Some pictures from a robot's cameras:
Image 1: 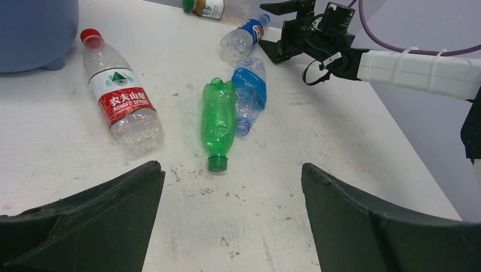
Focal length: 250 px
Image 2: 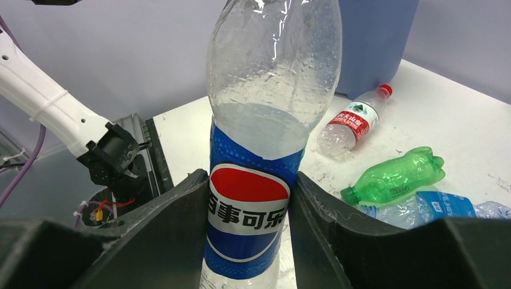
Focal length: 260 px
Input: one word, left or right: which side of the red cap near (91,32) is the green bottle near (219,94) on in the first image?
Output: right
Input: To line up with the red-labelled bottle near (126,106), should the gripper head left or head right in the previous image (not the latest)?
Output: left
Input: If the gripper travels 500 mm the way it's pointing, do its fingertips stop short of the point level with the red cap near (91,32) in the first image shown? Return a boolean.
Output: False
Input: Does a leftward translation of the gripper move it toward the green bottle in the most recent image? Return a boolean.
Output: False
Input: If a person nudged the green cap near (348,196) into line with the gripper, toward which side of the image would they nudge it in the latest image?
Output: left
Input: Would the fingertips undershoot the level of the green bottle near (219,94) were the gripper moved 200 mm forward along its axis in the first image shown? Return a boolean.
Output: True
